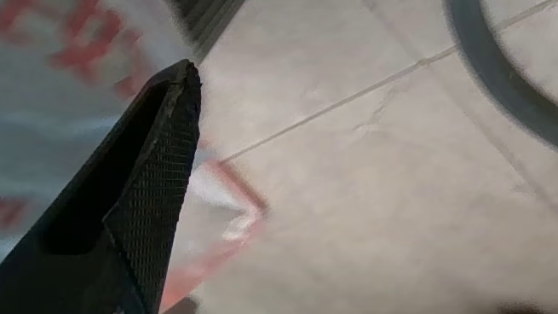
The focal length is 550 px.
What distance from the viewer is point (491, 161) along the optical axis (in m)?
0.366

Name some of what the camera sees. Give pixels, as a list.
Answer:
- ring [500,78]

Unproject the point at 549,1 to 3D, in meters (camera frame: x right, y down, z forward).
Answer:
(0.138, -0.080, 0.259)

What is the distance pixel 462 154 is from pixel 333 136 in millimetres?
102

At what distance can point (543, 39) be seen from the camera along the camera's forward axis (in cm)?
27.6

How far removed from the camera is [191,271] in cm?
55.4

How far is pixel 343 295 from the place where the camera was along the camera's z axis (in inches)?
25.19

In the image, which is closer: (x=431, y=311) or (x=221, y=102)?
(x=221, y=102)

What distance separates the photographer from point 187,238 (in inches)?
21.41

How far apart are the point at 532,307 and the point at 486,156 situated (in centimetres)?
20.0

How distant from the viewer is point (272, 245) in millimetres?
618

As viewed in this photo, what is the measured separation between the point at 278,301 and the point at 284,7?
0.482 metres

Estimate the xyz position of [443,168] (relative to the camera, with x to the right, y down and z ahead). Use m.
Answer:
(0.121, 0.009, 0.394)

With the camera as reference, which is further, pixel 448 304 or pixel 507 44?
pixel 448 304

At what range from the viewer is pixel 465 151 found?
371mm

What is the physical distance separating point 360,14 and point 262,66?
4.02 inches

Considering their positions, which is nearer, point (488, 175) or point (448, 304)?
point (488, 175)

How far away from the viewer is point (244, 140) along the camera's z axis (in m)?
0.486
